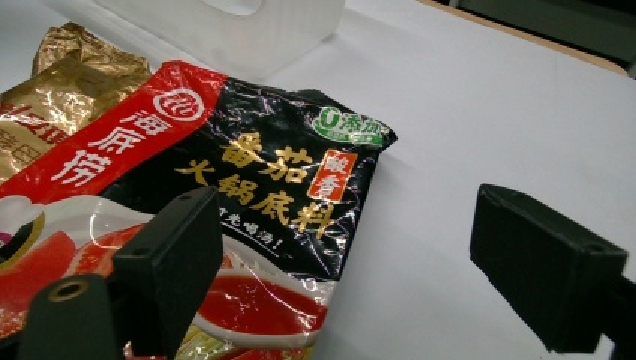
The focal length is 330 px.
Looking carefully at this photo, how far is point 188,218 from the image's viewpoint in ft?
0.242

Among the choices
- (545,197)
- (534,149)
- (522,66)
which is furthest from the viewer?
(522,66)

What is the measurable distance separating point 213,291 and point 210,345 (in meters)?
0.017

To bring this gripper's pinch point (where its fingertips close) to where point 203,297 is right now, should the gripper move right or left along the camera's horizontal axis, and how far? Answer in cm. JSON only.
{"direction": "left", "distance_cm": 3.6}

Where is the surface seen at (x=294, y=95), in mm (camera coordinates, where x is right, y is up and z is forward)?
(-13, 50, 192)

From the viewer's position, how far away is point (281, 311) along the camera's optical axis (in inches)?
4.52

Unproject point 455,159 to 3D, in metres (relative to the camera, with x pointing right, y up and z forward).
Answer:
(0.091, 0.013, 0.215)

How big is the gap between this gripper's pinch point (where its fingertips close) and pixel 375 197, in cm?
8.0

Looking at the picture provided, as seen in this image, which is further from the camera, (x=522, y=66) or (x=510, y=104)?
(x=522, y=66)

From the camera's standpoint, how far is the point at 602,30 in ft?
4.324

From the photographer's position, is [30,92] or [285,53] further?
[285,53]

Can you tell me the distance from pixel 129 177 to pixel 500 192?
13.6 centimetres

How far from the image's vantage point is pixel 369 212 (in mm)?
181

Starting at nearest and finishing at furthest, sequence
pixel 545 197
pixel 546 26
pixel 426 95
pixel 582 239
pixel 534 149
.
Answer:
pixel 582 239, pixel 545 197, pixel 534 149, pixel 426 95, pixel 546 26

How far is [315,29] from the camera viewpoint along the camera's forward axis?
0.881ft

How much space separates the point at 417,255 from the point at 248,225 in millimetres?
88

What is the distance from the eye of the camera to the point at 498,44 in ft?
1.095

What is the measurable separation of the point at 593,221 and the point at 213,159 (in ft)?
0.726

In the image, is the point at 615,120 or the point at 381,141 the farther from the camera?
the point at 615,120

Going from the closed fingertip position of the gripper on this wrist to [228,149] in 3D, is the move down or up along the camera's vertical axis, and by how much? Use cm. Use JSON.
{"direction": "up", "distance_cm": 2.3}

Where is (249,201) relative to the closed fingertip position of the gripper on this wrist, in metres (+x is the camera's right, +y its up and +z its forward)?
(-0.040, -0.003, 0.036)

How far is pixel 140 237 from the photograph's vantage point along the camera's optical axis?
0.214 feet

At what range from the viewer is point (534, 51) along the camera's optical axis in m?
0.332

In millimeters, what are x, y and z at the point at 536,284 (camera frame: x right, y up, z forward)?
(49, -23, 72)

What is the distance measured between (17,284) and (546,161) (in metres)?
0.284

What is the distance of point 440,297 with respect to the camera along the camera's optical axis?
152 millimetres
